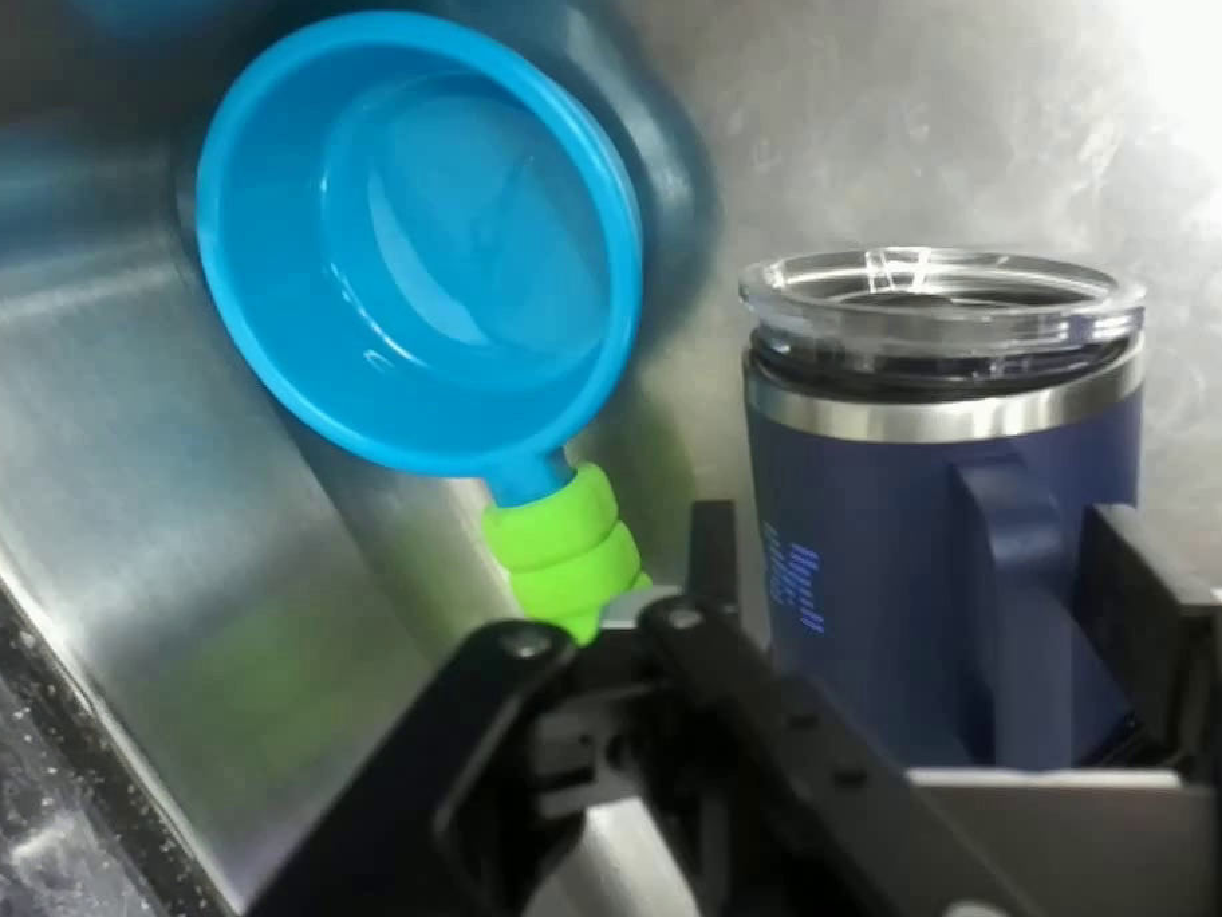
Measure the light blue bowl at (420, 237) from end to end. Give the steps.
Physical size ≈ 11.9 cm
Edges: (206, 138), (628, 349)
Size in pixels = √((628 - 206)² + (349 - 138)²) = 472 px
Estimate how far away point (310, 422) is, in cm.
26.9
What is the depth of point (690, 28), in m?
0.263
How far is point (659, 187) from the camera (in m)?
0.281
